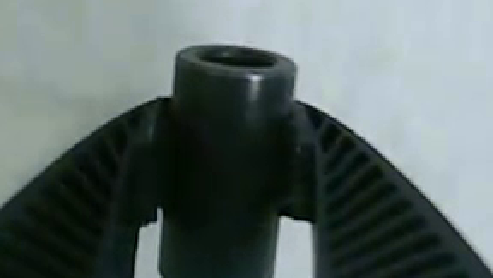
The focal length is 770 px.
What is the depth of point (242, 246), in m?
0.122
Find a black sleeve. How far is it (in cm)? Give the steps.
Location: (231, 172)
Opposite edges: (163, 167), (295, 179)
Apparent span = sqrt((295 - 163)^2 + (179 - 167)^2) = 133 px
Actual span: about 2.1 cm
Depth = focal length * actual span / apparent span = 770 * 2.1 / 133 = 12.2 cm
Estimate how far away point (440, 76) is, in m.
0.158
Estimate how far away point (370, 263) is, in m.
0.094
